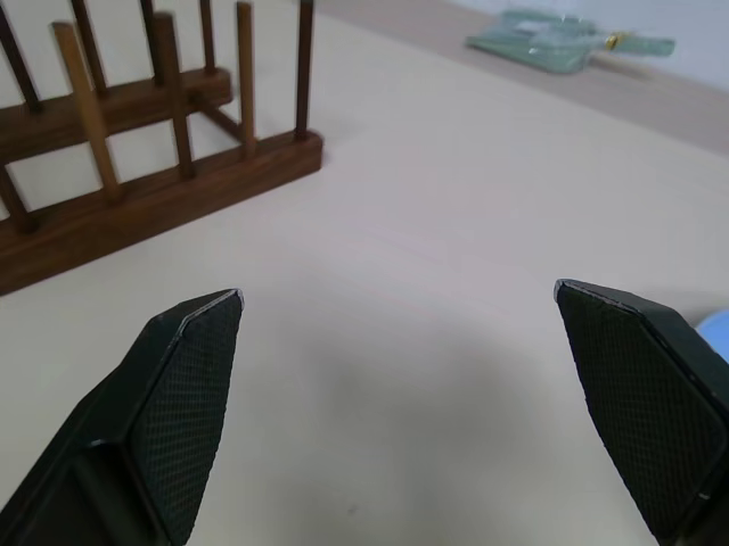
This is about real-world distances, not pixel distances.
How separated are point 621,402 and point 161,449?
7.5cm

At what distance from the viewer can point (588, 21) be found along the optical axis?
51.8 centimetres

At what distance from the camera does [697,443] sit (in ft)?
0.198

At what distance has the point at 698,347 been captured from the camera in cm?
6.7

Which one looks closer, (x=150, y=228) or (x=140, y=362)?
(x=140, y=362)

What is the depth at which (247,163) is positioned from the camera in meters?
0.248

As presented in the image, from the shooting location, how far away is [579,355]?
93mm

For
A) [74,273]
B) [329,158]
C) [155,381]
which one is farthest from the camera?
[329,158]

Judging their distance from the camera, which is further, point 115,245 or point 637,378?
point 115,245

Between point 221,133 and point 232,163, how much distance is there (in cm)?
7.3

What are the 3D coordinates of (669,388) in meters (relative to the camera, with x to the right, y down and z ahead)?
(0.046, 0.017, 0.065)

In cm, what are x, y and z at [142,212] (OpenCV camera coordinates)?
(-10.6, -3.0, 22.0)

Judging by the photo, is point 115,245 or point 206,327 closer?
point 206,327

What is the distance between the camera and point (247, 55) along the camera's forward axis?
216 millimetres

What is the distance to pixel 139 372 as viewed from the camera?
6.5cm

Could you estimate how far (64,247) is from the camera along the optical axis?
0.665ft

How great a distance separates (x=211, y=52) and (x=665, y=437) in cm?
34.3

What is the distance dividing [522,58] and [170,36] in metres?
0.401

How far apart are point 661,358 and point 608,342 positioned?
15mm

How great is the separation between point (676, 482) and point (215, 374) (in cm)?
7.7

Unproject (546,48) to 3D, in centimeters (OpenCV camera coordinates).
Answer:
(19.7, -23.6, 47.0)

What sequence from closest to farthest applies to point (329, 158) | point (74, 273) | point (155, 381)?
point (155, 381) < point (74, 273) < point (329, 158)

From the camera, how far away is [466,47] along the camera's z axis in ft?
1.603
